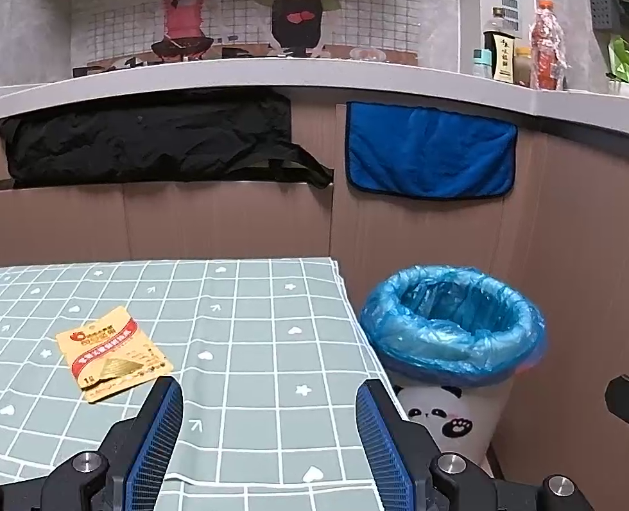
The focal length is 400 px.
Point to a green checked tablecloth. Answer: <253, 335>
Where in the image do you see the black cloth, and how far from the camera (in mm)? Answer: <151, 144>, 707 mm
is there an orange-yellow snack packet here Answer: Yes
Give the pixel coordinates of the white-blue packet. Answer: Not in view
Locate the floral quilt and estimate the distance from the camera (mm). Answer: Not in frame
